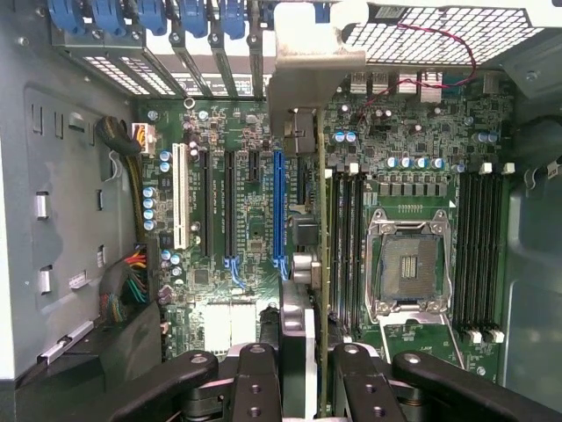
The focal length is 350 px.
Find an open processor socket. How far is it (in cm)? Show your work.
Pixel: (408, 263)
Edge pixels: (407, 221), (408, 312)
Size in the image = √((408 − 407)² + (312 − 221)²) = 91 px
Physical size ≈ 8.0 cm
Depth = focal length × physical size ÷ size in the image = 350 × 8.0 ÷ 91 = 30.8 cm
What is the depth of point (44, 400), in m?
0.162
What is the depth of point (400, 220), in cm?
30.1
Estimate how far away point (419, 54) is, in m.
0.237
